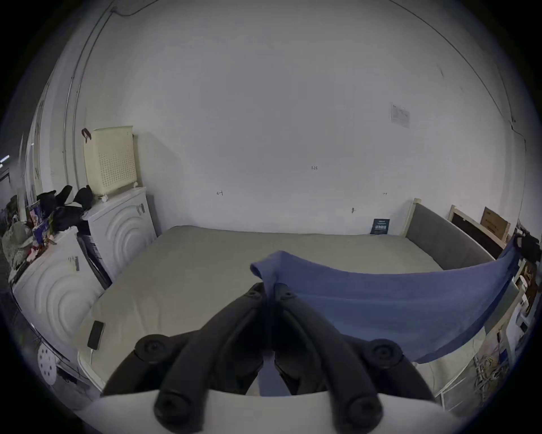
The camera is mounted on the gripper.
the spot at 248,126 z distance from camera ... 89.9 cm.
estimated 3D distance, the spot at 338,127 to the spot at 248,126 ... 57.6 cm.
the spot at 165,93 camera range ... 77.1 cm.
